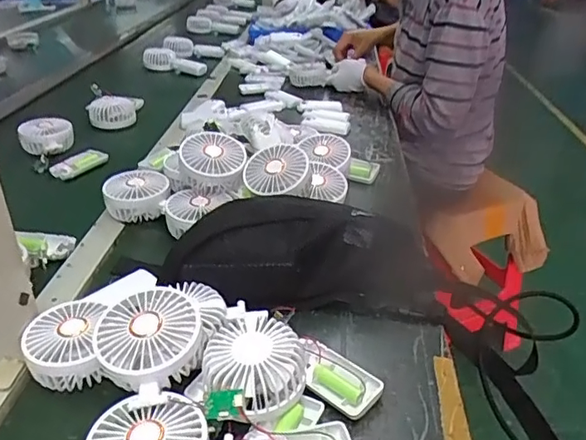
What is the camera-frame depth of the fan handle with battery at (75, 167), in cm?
87.6
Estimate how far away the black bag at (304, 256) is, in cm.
59.8
